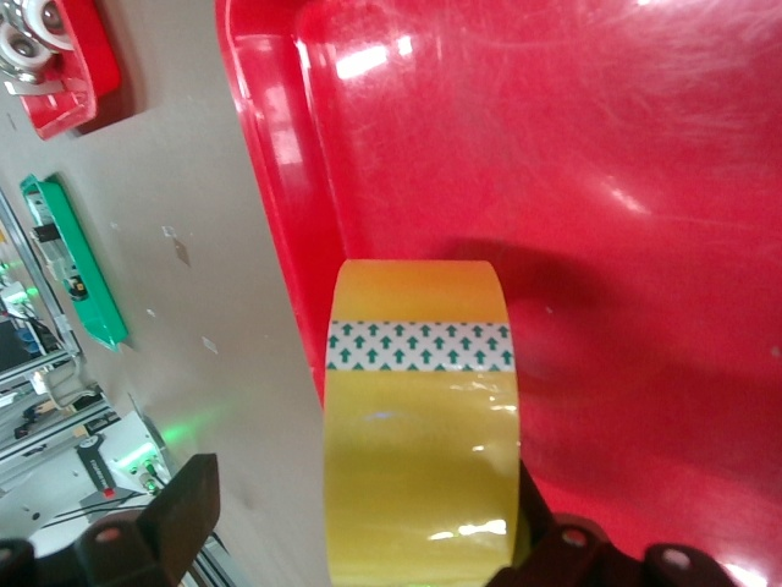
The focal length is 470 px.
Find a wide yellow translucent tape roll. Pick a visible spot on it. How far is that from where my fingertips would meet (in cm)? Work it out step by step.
Where the fingertips would meet: pixel (362, 467), depth: about 16.4 cm
Wide yellow translucent tape roll: pixel (423, 427), depth: about 11.8 cm
Ahead = object depth - fingertip depth = 11.8 - 16.4 = -4.6 cm
Right of the fingertips: about 1.8 cm
Down from the fingertips: about -2.7 cm
Straight-line distance = sqrt(ahead^2 + right^2 + down^2) = sqrt((-4.6)^2 + 1.8^2 + (-2.7)^2) = 5.6 cm
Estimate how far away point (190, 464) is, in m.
0.139
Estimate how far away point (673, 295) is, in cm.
14.6
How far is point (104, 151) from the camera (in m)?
0.528
